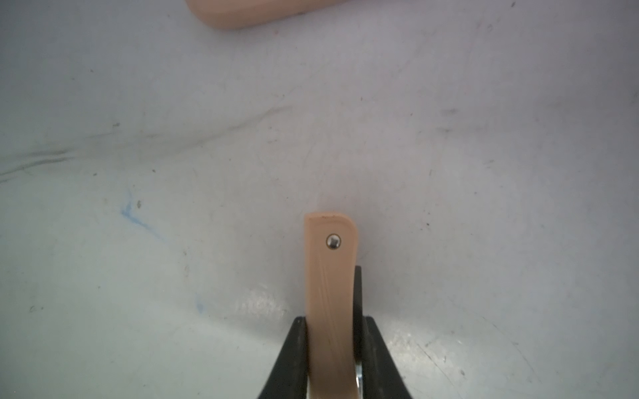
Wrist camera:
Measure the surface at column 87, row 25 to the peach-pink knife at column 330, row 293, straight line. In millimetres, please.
approx 142 millimetres
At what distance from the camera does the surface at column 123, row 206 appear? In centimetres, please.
Depth: 9.8 centimetres.
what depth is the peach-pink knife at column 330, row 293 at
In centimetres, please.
That's 8.4 centimetres.
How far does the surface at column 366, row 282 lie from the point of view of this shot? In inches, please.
Roughly 3.9 inches from the viewpoint.
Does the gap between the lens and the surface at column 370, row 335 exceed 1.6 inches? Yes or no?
yes
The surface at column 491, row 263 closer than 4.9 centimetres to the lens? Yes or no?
no
